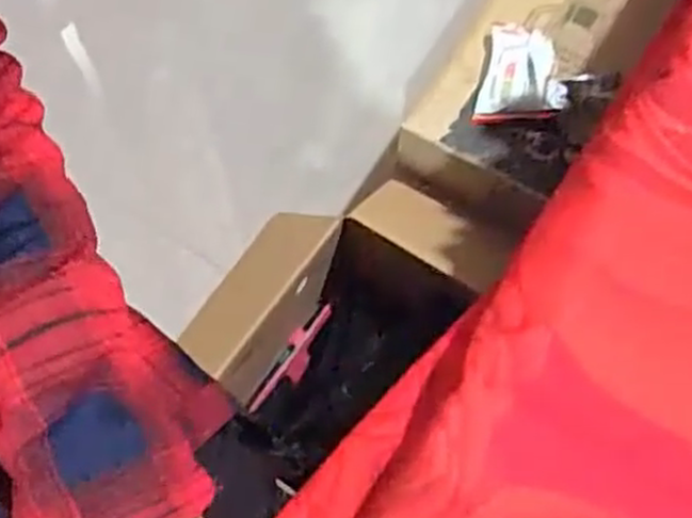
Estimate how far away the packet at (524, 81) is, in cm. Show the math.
Edges: (515, 24), (515, 121)
Real size ≈ 9.1 cm
Size in the image = 121 - 24 = 97 px
Focal length ≈ 820 px
Distance from the camera = focal length × real size / size in the image = 820 × 9.1 / 97 = 76.9 cm
